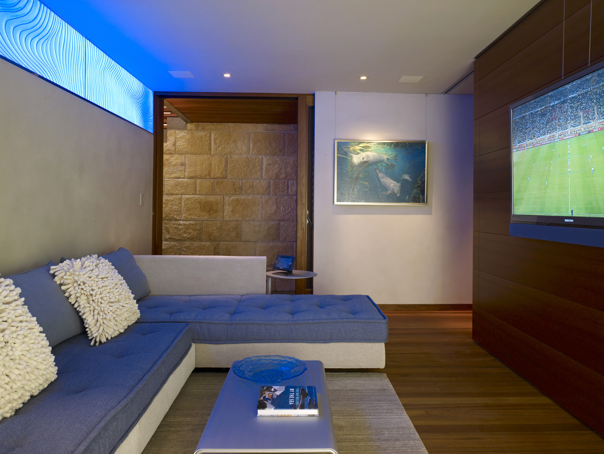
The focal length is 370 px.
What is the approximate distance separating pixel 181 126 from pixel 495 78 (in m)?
4.33

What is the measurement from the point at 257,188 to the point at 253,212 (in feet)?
1.21

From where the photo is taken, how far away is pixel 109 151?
3.35 meters

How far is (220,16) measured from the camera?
108 inches

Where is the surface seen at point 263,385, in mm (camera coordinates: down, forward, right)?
(716, 1685, -174)

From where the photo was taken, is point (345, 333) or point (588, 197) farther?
point (345, 333)

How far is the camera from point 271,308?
2797 millimetres

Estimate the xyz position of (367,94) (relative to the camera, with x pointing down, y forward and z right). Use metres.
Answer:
(-1.61, 4.52, 0.79)

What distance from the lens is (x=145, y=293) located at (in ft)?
9.86

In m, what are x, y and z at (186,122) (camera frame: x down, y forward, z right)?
(-1.59, 5.68, -1.77)

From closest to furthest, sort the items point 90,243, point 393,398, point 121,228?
point 393,398 → point 90,243 → point 121,228

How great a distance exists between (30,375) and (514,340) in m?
2.93

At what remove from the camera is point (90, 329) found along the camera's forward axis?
2.02m

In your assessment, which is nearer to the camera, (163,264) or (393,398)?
(393,398)

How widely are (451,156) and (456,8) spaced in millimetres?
2210

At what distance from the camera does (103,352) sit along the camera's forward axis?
188 cm

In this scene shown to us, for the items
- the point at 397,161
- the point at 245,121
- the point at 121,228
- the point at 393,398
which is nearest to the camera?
the point at 393,398

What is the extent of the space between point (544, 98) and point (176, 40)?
2.78 metres

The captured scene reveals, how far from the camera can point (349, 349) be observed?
259 centimetres

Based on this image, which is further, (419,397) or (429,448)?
(419,397)

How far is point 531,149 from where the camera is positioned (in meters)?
2.40

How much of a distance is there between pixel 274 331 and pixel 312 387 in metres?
0.96

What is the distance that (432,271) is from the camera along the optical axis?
15.0 feet
